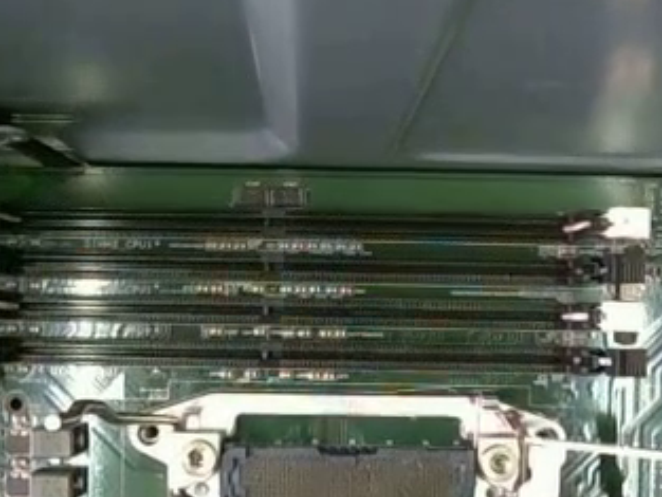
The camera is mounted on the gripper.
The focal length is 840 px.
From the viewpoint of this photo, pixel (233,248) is 7.8 inches away.
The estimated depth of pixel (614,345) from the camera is 7.4 inches.
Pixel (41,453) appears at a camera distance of 7.4 inches.
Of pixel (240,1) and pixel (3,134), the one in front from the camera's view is pixel (240,1).
